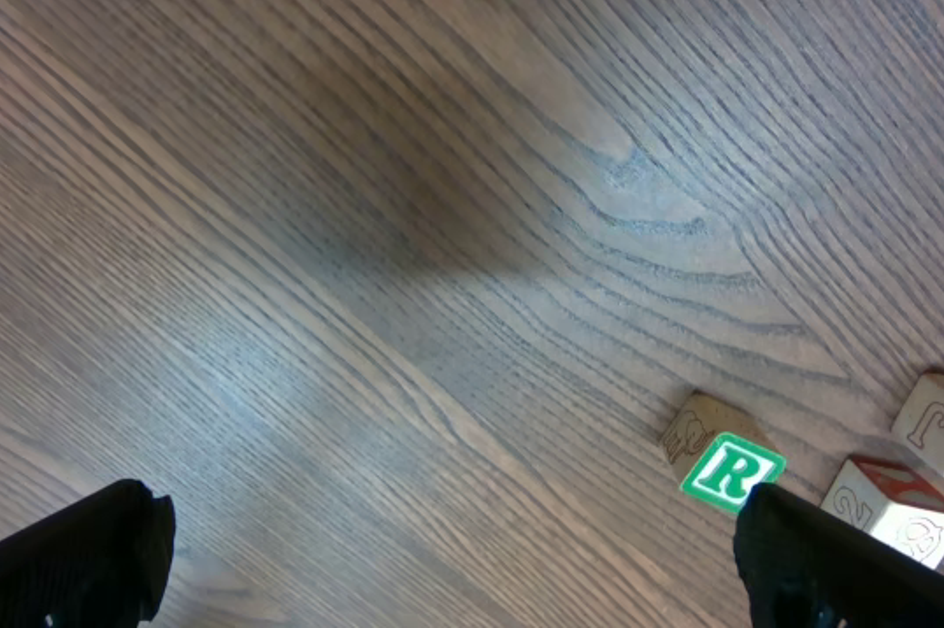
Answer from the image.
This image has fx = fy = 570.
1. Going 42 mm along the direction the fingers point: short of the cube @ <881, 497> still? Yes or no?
Yes
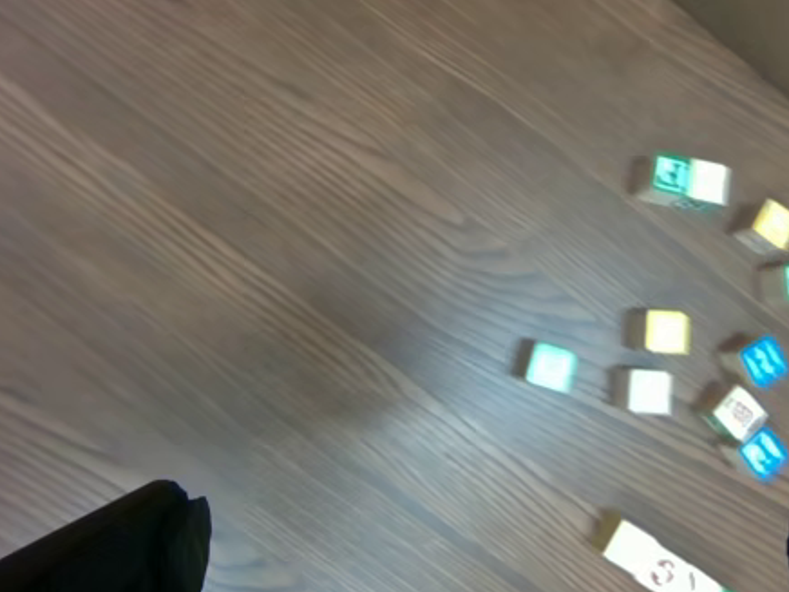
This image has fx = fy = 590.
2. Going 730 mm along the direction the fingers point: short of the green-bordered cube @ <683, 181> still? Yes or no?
No
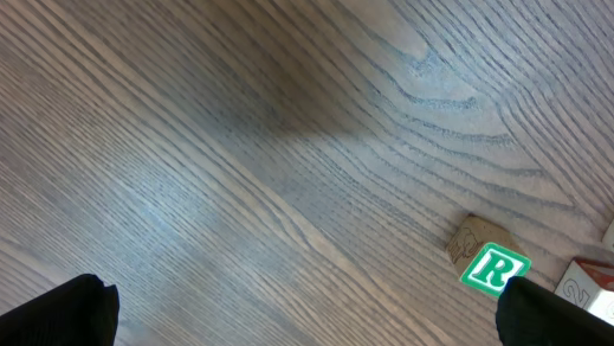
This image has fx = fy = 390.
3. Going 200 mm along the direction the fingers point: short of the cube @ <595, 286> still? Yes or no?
No
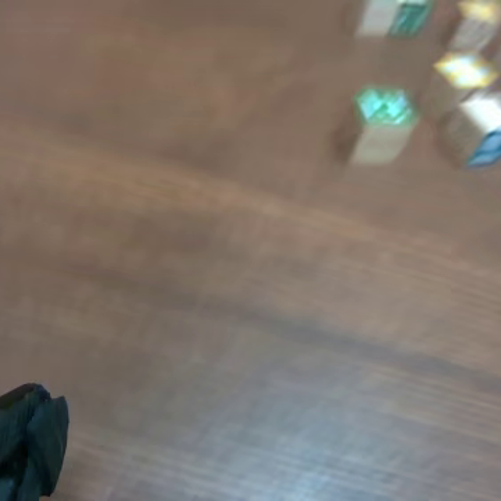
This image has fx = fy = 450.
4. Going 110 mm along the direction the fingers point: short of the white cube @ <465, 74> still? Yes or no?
Yes
